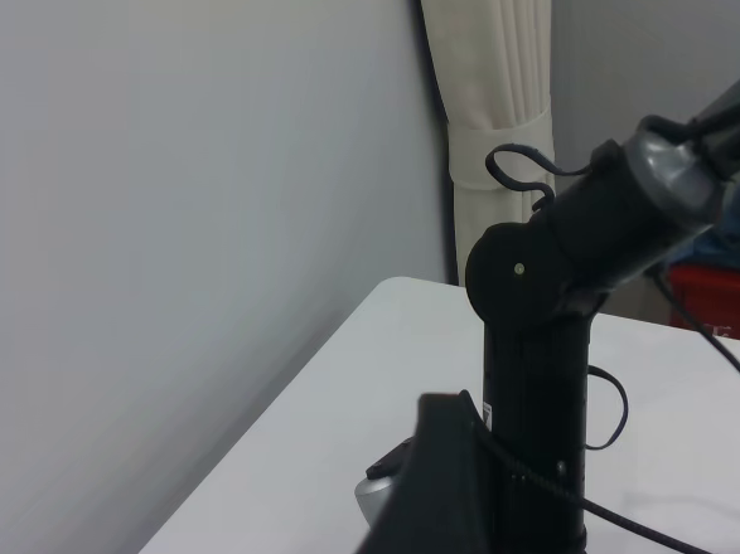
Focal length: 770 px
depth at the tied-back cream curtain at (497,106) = 143.1 cm
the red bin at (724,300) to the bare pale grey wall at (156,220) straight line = 143.1 cm
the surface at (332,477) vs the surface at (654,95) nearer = the surface at (332,477)
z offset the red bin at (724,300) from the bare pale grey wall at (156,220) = 93.4 cm
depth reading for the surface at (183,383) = 98.0 cm
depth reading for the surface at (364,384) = 94.8 cm
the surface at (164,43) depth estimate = 85.6 cm
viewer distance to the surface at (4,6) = 68.2 cm
